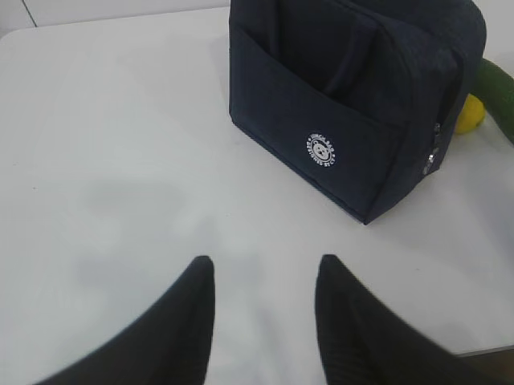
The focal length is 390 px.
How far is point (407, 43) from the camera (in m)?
0.267
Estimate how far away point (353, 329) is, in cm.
7.9
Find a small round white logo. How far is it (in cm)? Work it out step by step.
Pixel: (321, 151)
Edges: (308, 137), (333, 162)
Span in the image = √((333 - 308)² + (162 - 137)²) = 35 px
Actual span ≈ 3.3 cm
Depth = focal length · actual span / span in the image = 390 · 3.3 / 35 = 36.8 cm
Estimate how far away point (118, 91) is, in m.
0.558
